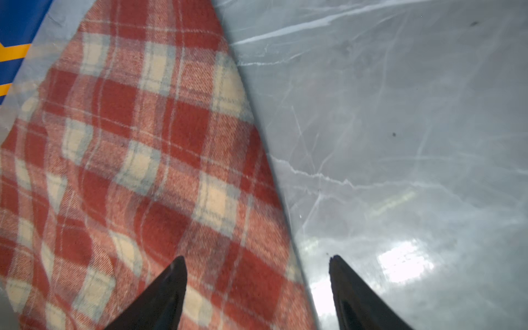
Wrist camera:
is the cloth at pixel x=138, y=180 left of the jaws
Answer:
Yes
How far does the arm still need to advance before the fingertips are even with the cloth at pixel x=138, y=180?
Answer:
4.0 inches
